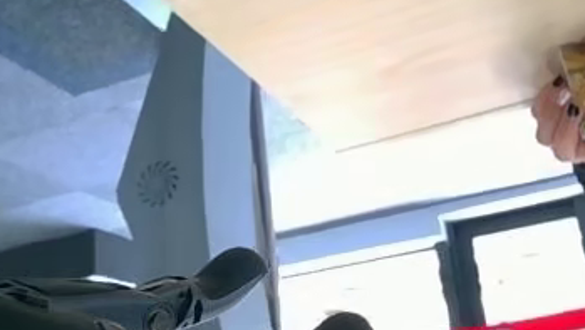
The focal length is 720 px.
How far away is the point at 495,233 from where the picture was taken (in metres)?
3.572

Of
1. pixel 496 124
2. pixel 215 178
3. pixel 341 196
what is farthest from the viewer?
pixel 341 196

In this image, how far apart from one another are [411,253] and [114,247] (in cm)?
148.3

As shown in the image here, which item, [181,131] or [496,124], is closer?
[496,124]

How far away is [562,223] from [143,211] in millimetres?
2651

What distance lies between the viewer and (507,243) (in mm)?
3548

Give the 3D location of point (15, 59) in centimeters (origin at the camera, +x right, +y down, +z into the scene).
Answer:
(-70.0, -26.8, 187.8)

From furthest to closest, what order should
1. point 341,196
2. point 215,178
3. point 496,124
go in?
1. point 341,196
2. point 215,178
3. point 496,124

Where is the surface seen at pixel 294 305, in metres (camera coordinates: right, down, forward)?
(0.016, 0.770, 3.940)

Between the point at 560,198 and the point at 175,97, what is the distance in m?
2.540

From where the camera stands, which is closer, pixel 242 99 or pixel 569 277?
pixel 242 99

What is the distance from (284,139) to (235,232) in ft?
3.812

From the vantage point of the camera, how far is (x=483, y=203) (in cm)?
341.4

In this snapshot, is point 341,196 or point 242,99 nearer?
point 242,99

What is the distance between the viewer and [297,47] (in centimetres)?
50.7

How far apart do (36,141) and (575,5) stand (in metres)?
2.113

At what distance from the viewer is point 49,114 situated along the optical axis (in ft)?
7.169

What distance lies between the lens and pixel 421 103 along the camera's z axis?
60.6 cm

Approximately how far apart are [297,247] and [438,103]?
307.7 centimetres

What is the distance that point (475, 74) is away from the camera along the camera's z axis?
1.858 feet

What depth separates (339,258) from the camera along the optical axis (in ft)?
11.932

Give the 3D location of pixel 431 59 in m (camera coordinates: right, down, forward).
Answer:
(0.105, -0.079, 0.537)

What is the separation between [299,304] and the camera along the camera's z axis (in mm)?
3928
